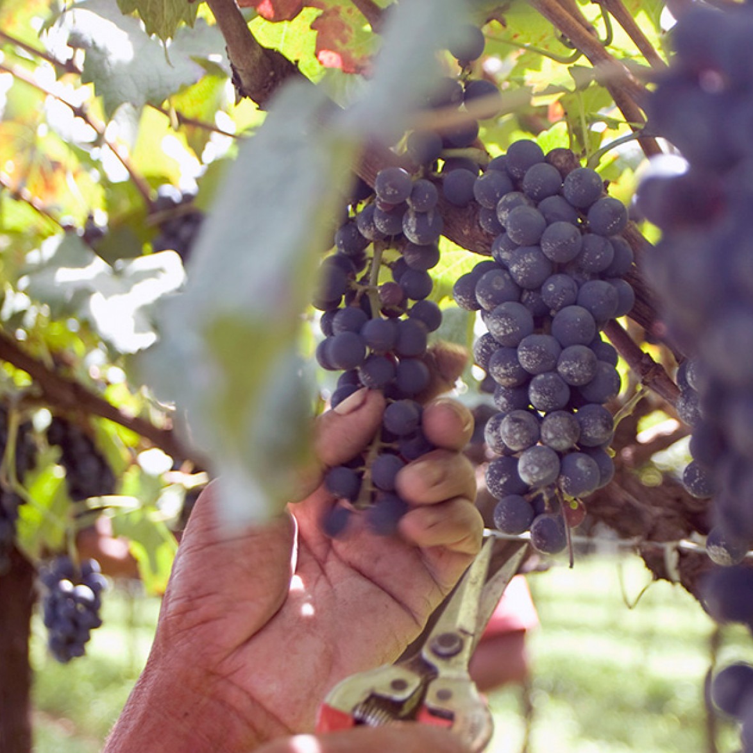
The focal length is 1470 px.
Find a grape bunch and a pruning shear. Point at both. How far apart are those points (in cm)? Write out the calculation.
Grape bunch: pixel (549, 331), depth ≈ 60.0 cm
Pruning shear: pixel (431, 668), depth ≈ 59.5 cm
Difference across the image ≈ 14.5 cm
Depth difference = 60.0 - 59.5 = 0.5 cm
Total distance = √(difference across the image² + depth difference²) = √(14.5² + 0.5²) = 14.5 cm
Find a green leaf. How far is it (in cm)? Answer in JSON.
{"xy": [254, 302], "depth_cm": 34.8}
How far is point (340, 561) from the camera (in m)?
0.833
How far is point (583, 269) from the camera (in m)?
0.595
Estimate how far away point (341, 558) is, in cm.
83.3
